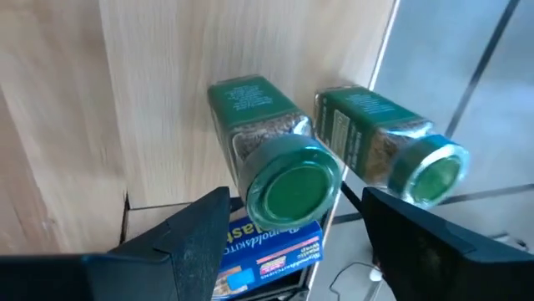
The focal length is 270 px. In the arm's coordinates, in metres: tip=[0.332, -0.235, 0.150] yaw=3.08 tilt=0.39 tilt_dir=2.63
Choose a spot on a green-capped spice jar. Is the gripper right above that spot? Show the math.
Green-capped spice jar: at (284, 168)
Where the gripper would land: (292, 188)
Error right in the image ≈ -0.004 m
Error up in the image ≈ 0.011 m
Image right, in the arm's axes = (cos(yaw), sin(yaw)) = (cos(3.08), sin(3.08)) = (-0.998, 0.062)
Image up, in the arm's axes = (-sin(yaw), cos(yaw)) = (-0.062, -0.998)
Move = error right × image right + error up × image up = -0.004 × (-0.998, 0.062) + 0.011 × (-0.062, -0.998) = (0.003, -0.011) m
Goal = tip + move = (0.332, -0.235) + (0.003, -0.011) = (0.335, -0.246) m
Distance to move = √(0.003² + (-0.011)²) = 0.011 m
Lined up (within 0.02 m)? 0.011 < 0.02, so yes
